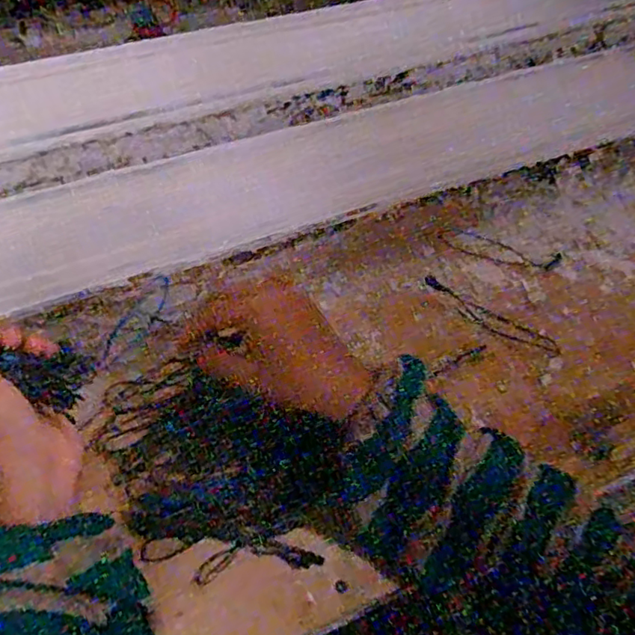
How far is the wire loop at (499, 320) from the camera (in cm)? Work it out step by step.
Endpoints: (424, 284), (558, 354)
Real span ≈ 13.7 cm
Span in pixels = √((558 − 424)² + (354 − 284)²) = 151 px
Focal length ≈ 580 px
Distance from the camera = focal length × real span / span in pixels = 580 × 13.7 / 151 = 52.6 cm
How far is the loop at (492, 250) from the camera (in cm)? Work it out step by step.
Endpoints: (437, 234), (559, 265)
Real span ≈ 12.6 cm
Span in pixels = √((559 − 437)² + (265 − 234)²) = 126 px
Distance from the camera = focal length × real span / span in pixels = 580 × 12.6 / 126 = 58.0 cm
